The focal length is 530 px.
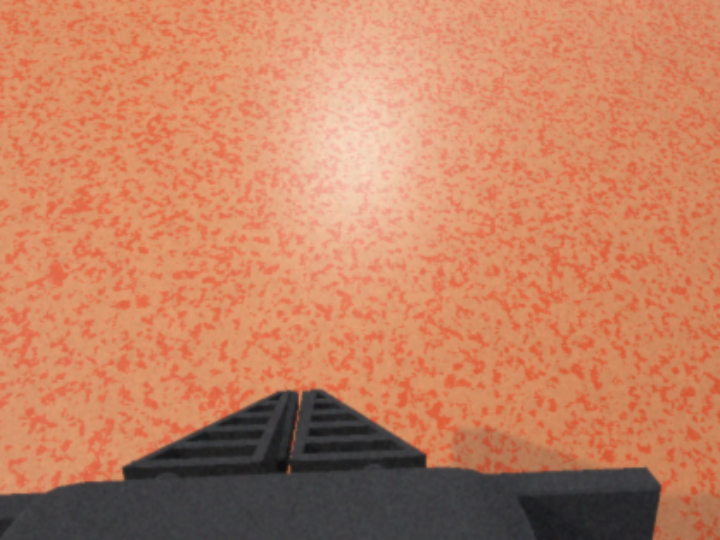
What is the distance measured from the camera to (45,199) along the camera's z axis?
0.248 meters

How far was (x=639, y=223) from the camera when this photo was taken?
0.272 metres

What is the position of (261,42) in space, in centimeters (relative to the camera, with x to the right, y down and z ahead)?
(-5.9, -13.6, 32.2)

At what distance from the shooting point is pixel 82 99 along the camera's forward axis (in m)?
0.284

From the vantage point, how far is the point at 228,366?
0.213m

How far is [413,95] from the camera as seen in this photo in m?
0.308

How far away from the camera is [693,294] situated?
25.1 centimetres

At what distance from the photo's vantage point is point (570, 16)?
1.203 feet

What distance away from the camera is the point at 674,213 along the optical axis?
0.911 ft

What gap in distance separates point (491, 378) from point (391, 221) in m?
0.088

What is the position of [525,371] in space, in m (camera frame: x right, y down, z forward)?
(0.069, 0.043, 0.222)

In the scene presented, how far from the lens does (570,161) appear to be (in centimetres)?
29.1

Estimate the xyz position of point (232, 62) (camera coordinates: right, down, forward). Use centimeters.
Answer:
(-7.3, -11.8, 31.0)

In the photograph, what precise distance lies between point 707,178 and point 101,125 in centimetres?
32.5

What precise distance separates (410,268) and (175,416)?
0.116 meters
